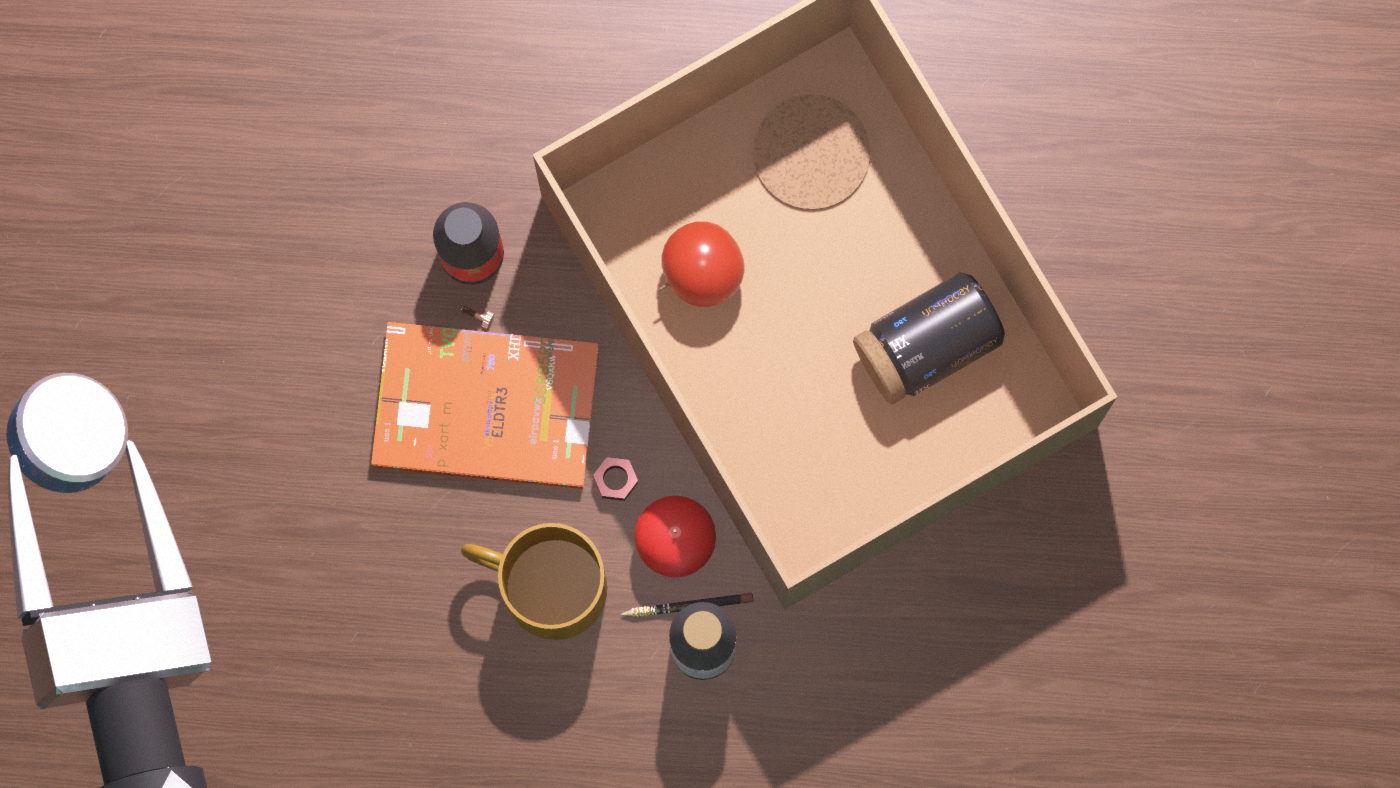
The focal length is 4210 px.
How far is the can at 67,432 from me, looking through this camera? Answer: About 3.09 m from the camera.
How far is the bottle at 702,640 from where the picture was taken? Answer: It's about 3.29 m away.
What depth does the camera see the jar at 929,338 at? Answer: Depth: 3.41 m.
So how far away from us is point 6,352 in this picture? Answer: Looks like 3.48 m.
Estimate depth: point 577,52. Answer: Maybe 3.52 m.
